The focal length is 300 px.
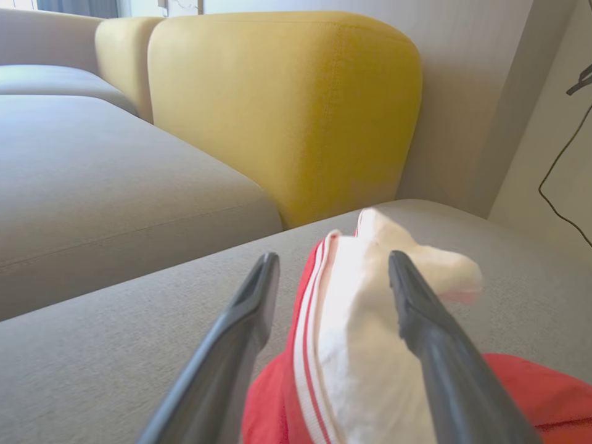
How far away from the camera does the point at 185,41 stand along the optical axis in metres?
0.988

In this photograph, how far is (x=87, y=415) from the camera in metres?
0.182

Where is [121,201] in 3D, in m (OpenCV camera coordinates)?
(-0.269, -0.031, 0.501)

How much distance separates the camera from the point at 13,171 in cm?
55.5

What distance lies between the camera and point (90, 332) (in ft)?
0.802

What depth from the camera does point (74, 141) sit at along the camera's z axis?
2.440 feet

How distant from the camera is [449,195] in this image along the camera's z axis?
2.241ft

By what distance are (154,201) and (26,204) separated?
0.163 m

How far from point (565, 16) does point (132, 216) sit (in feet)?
3.186

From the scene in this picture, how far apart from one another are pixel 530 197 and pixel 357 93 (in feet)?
1.868

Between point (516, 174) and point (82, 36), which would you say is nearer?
point (516, 174)

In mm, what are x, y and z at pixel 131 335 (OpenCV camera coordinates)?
(-126, 88, 242)

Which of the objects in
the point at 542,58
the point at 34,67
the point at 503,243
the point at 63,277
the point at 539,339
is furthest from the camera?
the point at 34,67

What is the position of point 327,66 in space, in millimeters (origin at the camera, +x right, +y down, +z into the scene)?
(57, -280, 550)

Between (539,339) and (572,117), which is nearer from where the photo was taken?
(539,339)

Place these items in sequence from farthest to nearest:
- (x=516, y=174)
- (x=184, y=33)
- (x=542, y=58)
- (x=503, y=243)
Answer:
(x=184, y=33) > (x=516, y=174) > (x=542, y=58) > (x=503, y=243)

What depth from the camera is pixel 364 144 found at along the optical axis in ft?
2.087

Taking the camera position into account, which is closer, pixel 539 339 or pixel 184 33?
pixel 539 339

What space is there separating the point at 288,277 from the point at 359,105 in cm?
41.7

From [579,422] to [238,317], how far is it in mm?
193

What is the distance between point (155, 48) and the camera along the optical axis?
120.5 centimetres

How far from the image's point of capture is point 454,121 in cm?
63.9

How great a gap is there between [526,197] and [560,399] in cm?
79.6
